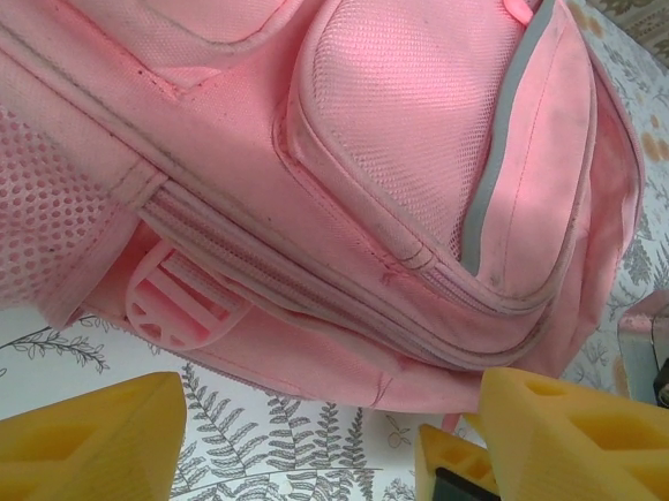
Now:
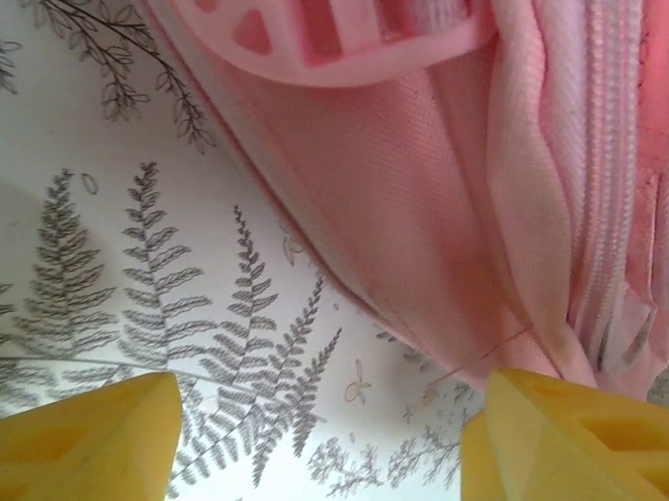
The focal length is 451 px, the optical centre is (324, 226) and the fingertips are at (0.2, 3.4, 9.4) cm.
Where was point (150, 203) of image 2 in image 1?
[195, 385]
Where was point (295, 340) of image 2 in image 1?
[328, 422]
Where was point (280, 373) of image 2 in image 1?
[328, 449]
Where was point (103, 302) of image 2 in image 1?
[193, 452]
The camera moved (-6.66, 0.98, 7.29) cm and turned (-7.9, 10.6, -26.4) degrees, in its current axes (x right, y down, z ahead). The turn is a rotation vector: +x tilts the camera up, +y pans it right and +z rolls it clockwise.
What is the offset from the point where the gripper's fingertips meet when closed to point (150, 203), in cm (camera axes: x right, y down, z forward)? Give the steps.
Same point in image 1: (195, 385)
Lens distortion: small
Corrected for the turn = (195, 385) rotated by (7.9, -10.6, 26.4) degrees = (58, 234)
Shift in x = 58 - 150 = -92 px
Pixels from centre = 58 - 324 = -266 px
Depth = (focal length * move right - pixels from centre * move ahead) / shift = (451 * (-6.66) - (-266) * 7.29) / (-92) = (-3003.66 - (-1939.14)) / (-92) = -1064.52 / (-92) = 11.6 cm
Right of the camera = (x - centre x) * depth / focal length = (150 - 324) * 11.6 / 451 = -4.5 cm
Down from the camera = (y - centre y) * depth / focal length = (203 - 226) * 11.6 / 451 = -0.6 cm
From the fingertips = (right, down, depth) - fingertips = (-4.5, -0.6, 11.6) - (0.2, 3.4, 9.4) = (-4.7, -4.0, 2.2) cm
Is that point where the fingertips would close? no
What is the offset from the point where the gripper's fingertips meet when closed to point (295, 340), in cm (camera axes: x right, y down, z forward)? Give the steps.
Same point in image 1: (328, 422)
Lens distortion: small
Corrected for the turn = (328, 422) rotated by (7.9, -10.6, 26.4) degrees = (175, 322)
Shift in x = 175 - 295 = -120 px
Pixels from centre = 175 - 324 = -149 px
Depth = (focal length * move right - pixels from centre * move ahead) / shift = (451 * (-6.66) - (-149) * 7.29) / (-120) = (-3003.66 - (-1086.21)) / (-120) = -1917.45 / (-120) = 16.0 cm
Right of the camera = (x - centre x) * depth / focal length = (295 - 324) * 16.0 / 451 = -1.0 cm
Down from the camera = (y - centre y) * depth / focal length = (340 - 226) * 16.0 / 451 = 4.0 cm
From the fingertips = (right, down, depth) - fingertips = (-1.0, 4.0, 16.0) - (0.2, 3.4, 9.4) = (-1.2, 0.6, 6.6) cm
Is that point where the fingertips would close? no
